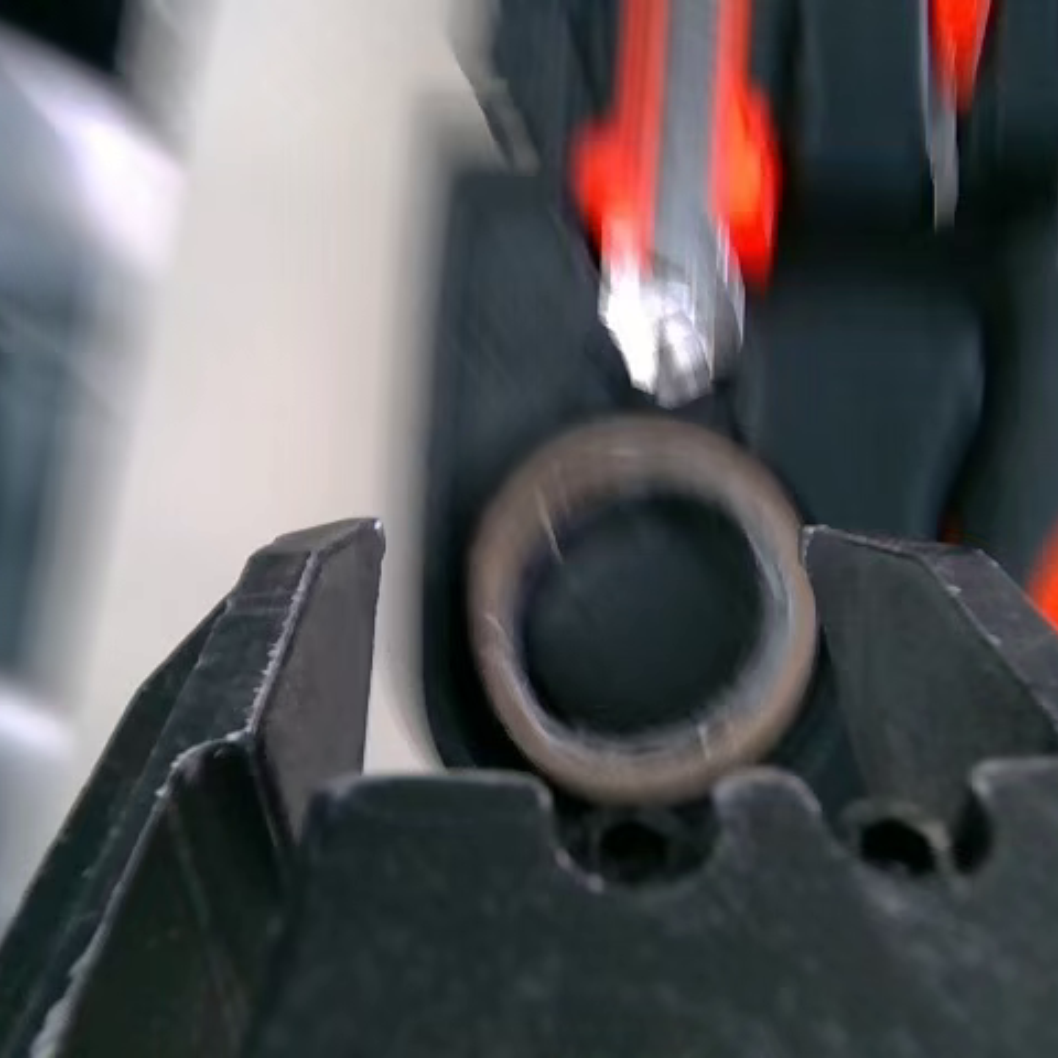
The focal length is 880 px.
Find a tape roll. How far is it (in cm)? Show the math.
Pixel: (640, 609)
Edge pixels: (611, 421), (669, 801)
Size in the image = √((669 − 611)² + (801 − 421)²) = 384 px
True size ≈ 5.4 cm
Depth = focal length × true size / size in the image = 880 × 5.4 / 384 = 12.4 cm
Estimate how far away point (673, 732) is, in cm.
12.4
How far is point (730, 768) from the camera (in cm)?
12.0
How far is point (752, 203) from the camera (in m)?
0.129
